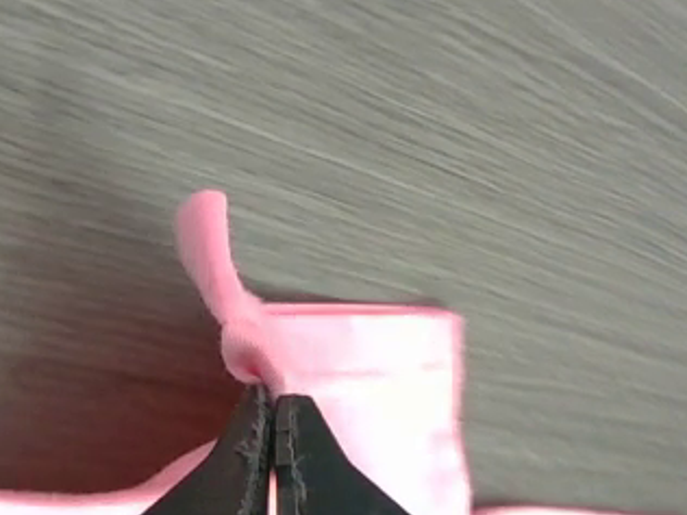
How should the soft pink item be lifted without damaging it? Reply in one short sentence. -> Grip a fold gently and lift slowly so the fabric doesn't snag or stretch.
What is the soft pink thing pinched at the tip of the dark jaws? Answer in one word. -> Cloth
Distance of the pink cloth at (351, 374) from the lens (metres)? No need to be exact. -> 0.26
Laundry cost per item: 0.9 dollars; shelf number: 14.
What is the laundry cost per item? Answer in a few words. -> 0.9 dollars
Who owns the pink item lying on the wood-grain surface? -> The photo can't tell me who owns it.
